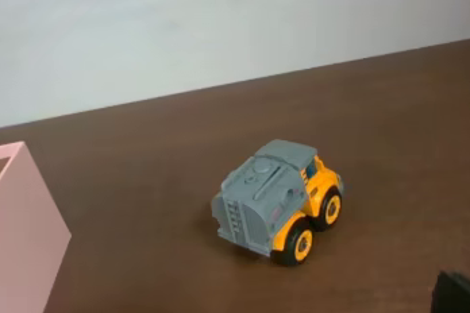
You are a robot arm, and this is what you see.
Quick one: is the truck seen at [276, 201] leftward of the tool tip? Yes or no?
No
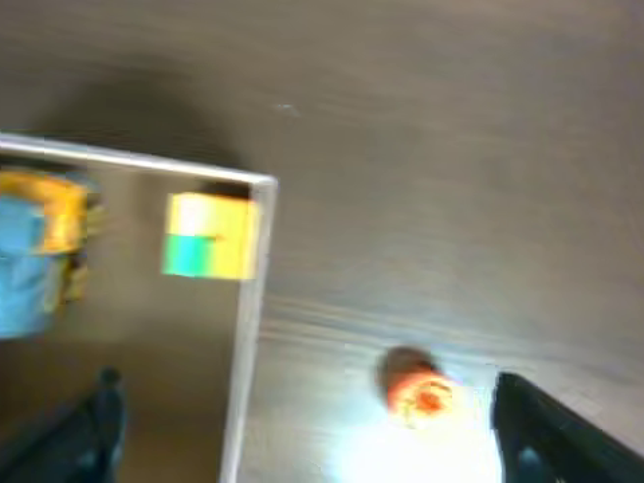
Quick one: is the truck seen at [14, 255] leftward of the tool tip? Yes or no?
Yes
